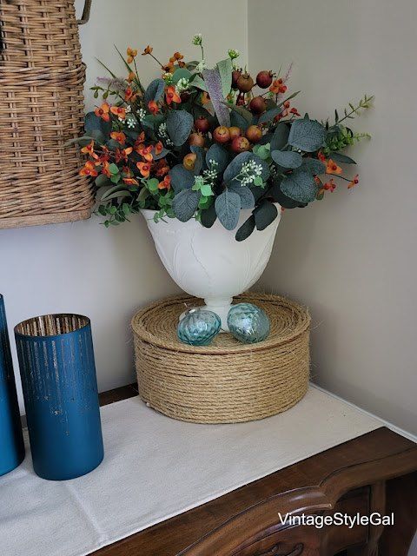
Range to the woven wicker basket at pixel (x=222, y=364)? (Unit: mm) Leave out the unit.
1500
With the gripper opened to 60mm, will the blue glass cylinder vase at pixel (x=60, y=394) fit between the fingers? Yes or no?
no
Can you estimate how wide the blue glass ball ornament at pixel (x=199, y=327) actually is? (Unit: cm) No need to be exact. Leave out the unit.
7
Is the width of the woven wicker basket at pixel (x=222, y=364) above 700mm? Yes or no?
no
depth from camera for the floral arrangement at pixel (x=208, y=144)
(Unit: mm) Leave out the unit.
1471
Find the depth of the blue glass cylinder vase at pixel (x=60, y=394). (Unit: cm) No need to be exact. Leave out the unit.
138
